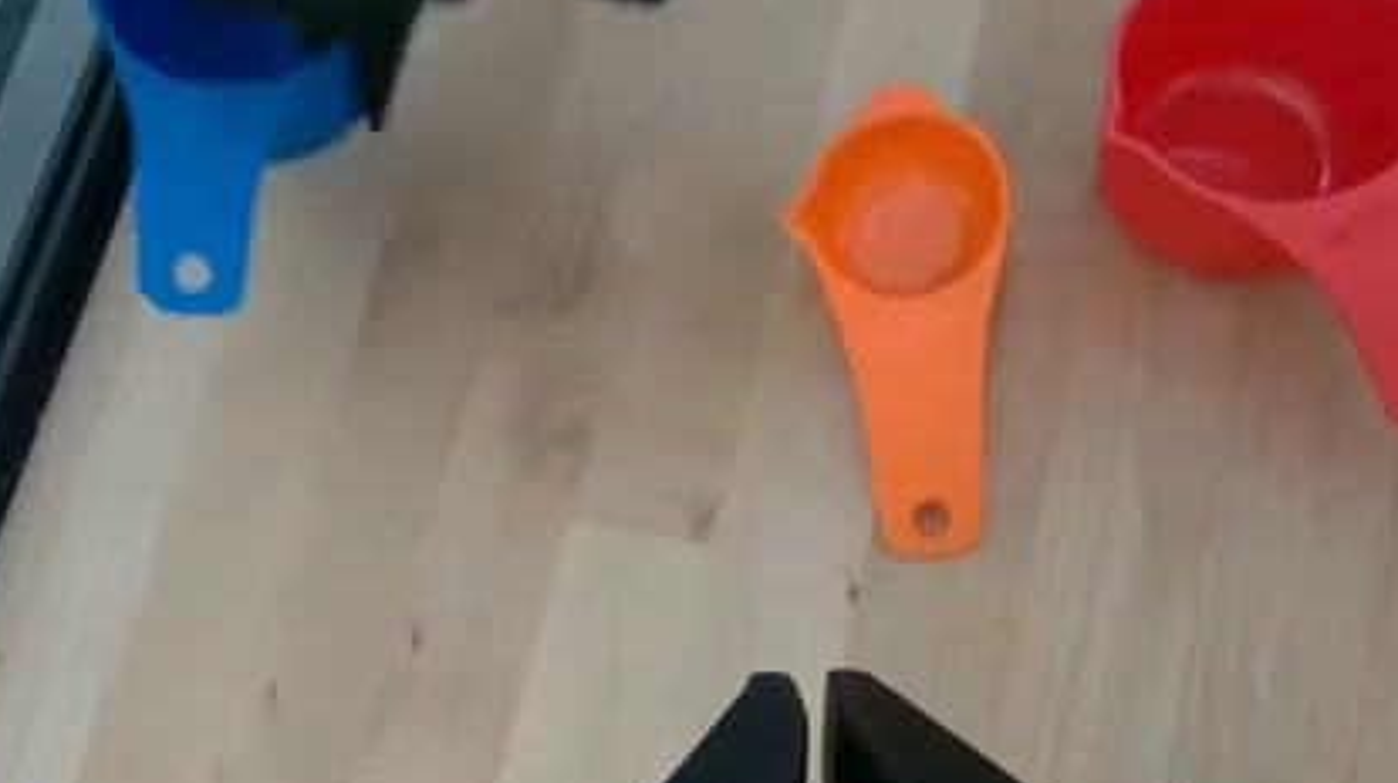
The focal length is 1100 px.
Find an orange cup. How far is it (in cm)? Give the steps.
Location: (899, 214)
Edge pixels: (876, 505), (908, 88)
Size in pixels = sqrt((908 - 876)^2 + (505 - 88)^2) = 418 px
Physical size: about 12.7 cm
Distance from the camera = focal length * physical size / size in pixels = 1100 * 12.7 / 418 = 33.4 cm
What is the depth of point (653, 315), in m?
0.367
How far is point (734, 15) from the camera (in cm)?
38.9
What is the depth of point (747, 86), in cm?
38.1
